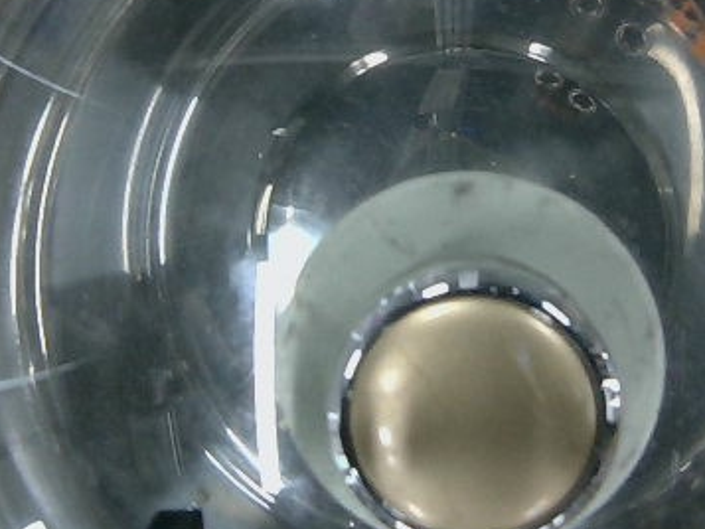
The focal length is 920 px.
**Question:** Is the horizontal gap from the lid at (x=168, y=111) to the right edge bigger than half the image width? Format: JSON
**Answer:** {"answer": "yes"}

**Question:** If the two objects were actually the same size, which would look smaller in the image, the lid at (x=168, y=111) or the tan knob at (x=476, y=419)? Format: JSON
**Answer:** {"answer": "the lid"}

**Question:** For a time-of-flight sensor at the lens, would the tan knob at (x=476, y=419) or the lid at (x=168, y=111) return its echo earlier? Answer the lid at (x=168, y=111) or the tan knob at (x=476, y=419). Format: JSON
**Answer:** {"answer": "the tan knob"}

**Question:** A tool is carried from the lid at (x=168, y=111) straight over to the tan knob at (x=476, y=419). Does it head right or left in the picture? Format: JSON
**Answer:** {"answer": "right"}

